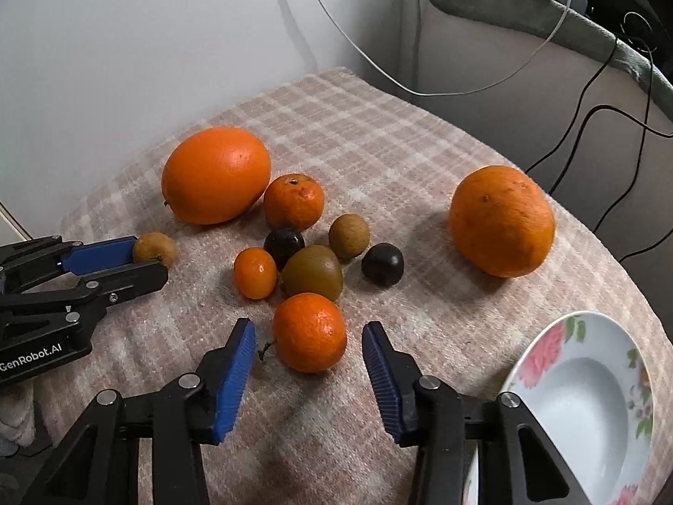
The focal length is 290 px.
Operator: Turn this photo 90° to the right: does the brown-green fruit at (x=154, y=249) end up below or above the kumquat?
Robot: above
Operator: On the horizontal interval spanning the centers of the kumquat and the brown-green fruit at (x=154, y=249), which end, left or right, is the kumquat at?
Robot: right
